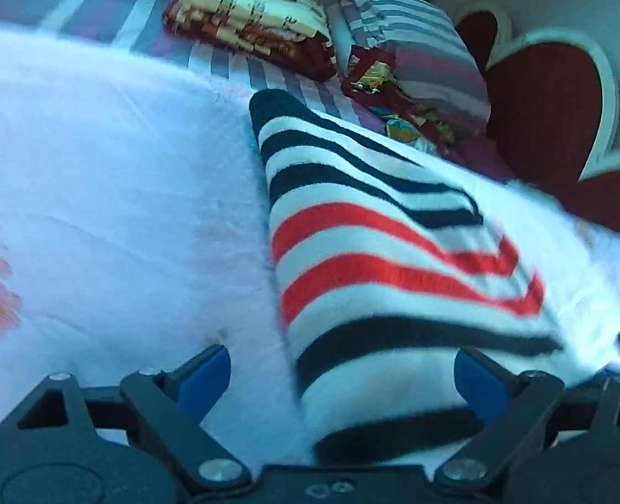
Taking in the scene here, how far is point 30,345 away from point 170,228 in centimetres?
9.7

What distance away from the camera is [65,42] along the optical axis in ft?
0.861

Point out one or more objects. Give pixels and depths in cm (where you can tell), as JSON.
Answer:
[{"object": "folded knit garment", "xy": [388, 276]}, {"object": "white sheet", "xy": [94, 210], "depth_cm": 19.0}, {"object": "folded patterned blanket", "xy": [249, 16], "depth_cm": 97.1}, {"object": "striped pillow", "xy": [410, 44], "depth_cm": 118.6}, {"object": "red scalloped headboard", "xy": [554, 110], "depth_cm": 126.1}]

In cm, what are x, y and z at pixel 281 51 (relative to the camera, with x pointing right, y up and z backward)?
(-8.6, 55.5, -104.9)

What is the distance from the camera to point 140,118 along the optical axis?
0.249m

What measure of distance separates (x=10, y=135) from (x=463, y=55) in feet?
4.611

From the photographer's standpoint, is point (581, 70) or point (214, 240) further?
point (581, 70)

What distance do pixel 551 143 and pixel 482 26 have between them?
71.4cm

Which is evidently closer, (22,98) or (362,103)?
(22,98)

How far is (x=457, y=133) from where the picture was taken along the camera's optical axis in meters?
1.298

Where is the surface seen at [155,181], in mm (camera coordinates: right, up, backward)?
(-89, 40, -223)

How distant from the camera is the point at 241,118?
0.305 meters

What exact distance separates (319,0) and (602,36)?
119.6 centimetres

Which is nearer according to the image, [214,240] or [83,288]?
[83,288]

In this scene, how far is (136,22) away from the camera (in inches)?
36.30

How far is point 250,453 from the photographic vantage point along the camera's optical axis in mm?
151

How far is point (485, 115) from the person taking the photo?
125.9 cm

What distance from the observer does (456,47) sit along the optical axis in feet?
4.094
